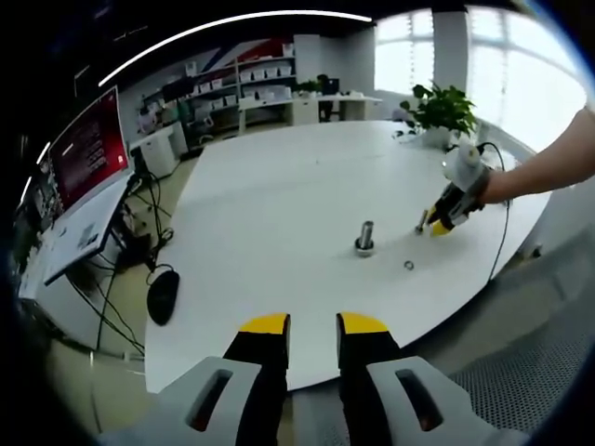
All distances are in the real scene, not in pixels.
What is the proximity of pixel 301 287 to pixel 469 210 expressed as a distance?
0.320 metres

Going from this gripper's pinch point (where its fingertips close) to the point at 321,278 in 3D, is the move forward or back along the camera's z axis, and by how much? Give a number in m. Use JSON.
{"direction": "forward", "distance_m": 0.193}

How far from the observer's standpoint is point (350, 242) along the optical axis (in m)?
0.371

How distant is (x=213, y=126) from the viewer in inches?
160.28

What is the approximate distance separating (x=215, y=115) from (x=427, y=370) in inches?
221.61

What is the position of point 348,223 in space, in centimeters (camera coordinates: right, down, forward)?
(8.1, -0.8, 41.3)

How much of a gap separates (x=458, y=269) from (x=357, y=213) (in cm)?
25.7

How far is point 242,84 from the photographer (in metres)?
3.825

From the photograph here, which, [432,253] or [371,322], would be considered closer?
[371,322]

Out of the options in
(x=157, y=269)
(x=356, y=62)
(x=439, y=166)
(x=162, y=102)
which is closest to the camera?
(x=157, y=269)

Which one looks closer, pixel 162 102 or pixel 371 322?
pixel 371 322

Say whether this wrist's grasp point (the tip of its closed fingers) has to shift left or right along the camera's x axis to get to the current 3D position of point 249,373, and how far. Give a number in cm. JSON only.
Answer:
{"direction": "left", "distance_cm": 1.9}

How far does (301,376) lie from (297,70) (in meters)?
5.605

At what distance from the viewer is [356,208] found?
0.450m

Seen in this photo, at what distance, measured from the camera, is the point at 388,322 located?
24.9cm

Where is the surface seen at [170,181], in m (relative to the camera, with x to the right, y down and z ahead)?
(-2.284, -0.747, 2.579)

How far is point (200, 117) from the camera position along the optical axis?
387.2 cm

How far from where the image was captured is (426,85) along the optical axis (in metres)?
2.136

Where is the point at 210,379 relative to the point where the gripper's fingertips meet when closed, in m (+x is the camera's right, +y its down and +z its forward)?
(-0.033, 0.003, -0.077)

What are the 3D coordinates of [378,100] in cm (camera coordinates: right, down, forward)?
(119.9, -220.5, 277.4)

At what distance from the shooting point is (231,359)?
0.205ft

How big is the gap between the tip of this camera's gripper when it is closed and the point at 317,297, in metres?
0.178

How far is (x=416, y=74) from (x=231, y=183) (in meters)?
3.567

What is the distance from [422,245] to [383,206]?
0.461 ft

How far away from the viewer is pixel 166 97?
227.9cm

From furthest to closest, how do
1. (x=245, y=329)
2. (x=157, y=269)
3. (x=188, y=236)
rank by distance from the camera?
(x=188, y=236) → (x=157, y=269) → (x=245, y=329)

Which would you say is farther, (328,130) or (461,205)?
(328,130)
